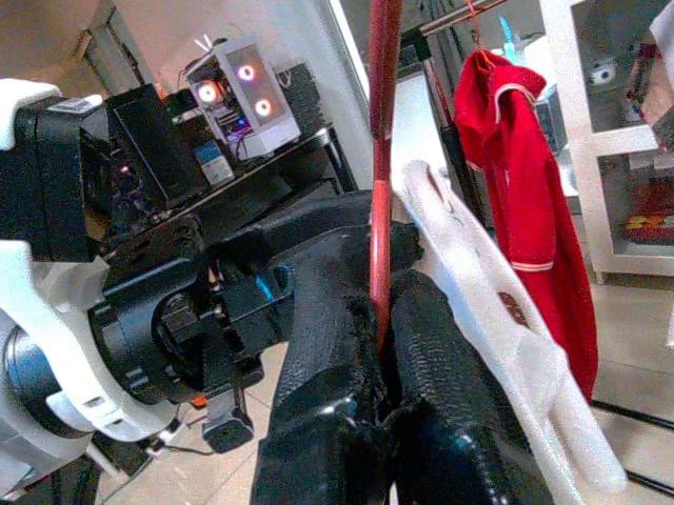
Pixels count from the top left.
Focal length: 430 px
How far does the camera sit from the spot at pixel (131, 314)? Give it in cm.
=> 13.3
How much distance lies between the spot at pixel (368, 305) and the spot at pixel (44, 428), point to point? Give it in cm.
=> 14.1
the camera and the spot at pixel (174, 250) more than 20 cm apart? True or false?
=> False
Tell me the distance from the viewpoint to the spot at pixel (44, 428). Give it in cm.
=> 14.7
